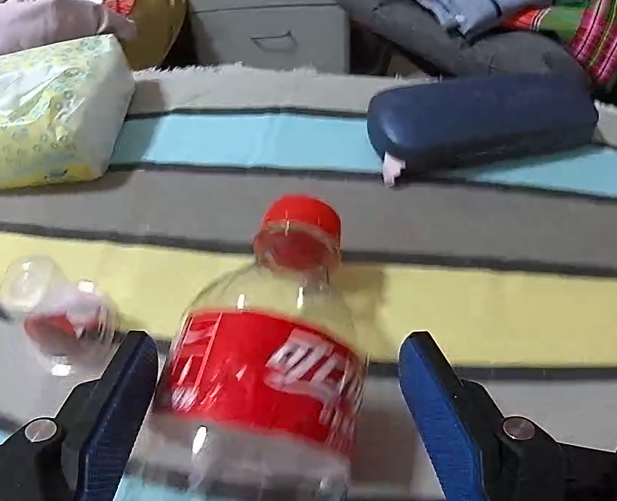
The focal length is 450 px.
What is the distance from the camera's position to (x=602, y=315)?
17.0cm

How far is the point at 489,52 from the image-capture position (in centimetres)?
41.8

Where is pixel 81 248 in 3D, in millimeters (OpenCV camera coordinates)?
(-112, 0, 202)

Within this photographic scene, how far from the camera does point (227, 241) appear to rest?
20.3 cm

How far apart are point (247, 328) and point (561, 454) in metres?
0.077

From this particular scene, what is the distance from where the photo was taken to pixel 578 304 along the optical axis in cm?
17.5

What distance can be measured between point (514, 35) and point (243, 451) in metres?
0.493

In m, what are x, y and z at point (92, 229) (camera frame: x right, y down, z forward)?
(-0.110, -0.010, 0.210)

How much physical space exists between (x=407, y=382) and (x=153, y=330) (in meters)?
0.111

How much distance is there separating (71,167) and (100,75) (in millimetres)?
56

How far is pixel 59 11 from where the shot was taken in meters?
0.542

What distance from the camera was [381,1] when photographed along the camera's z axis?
50.8cm

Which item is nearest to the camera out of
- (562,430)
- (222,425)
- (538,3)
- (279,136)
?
(222,425)

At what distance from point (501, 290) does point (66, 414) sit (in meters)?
0.170

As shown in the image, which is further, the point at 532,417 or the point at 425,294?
the point at 425,294

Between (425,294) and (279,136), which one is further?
(279,136)

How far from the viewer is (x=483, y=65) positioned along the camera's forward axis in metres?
0.421

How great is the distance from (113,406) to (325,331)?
5.6 cm

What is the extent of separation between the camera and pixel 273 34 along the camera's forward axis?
96.9 centimetres

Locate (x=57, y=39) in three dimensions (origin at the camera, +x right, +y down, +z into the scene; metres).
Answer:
(-0.381, -0.322, 0.551)

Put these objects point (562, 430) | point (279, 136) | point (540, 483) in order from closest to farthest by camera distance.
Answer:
point (540, 483) → point (562, 430) → point (279, 136)

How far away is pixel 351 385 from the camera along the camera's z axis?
11.3cm

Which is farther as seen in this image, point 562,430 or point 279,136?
point 279,136
